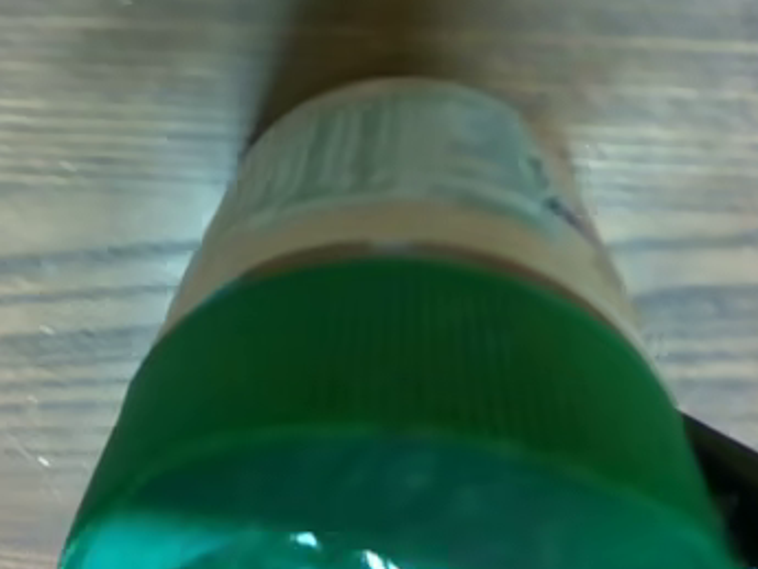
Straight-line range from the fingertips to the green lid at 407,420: 0.041 meters.
